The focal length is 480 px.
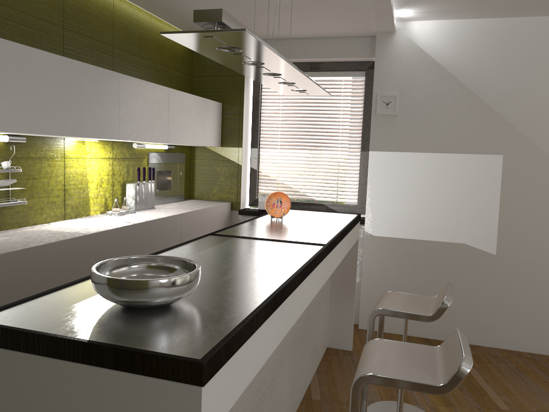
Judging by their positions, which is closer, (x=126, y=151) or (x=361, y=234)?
(x=126, y=151)

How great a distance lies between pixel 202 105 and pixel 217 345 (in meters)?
3.47

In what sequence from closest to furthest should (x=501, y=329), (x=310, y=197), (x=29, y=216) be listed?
(x=29, y=216)
(x=501, y=329)
(x=310, y=197)

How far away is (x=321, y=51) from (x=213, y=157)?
1.47m

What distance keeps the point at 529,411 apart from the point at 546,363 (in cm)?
93

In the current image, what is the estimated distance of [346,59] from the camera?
439 cm

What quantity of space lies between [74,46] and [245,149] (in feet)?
6.60

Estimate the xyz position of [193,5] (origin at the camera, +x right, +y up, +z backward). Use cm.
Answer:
(-61, 151, -358)

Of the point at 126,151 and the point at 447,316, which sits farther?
the point at 447,316

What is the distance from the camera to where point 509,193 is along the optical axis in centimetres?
396

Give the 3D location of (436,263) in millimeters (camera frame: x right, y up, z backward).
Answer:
(1419, -506, -4174)

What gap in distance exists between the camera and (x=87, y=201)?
3372mm

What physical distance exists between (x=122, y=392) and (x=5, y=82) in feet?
5.91

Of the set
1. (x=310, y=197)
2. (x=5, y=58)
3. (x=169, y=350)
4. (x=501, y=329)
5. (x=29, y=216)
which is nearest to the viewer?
(x=169, y=350)

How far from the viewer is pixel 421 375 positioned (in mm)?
1860

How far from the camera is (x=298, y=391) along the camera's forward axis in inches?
117

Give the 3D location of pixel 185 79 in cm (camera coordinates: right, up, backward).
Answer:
(-87, 124, -465)

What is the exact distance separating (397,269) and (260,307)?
3.13 metres

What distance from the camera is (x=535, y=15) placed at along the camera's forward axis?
375 cm

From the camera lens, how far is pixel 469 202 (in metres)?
4.05

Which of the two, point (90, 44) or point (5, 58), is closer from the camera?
point (5, 58)

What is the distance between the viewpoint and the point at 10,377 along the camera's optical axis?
1.16 m

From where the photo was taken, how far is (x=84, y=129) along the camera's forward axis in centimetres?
280
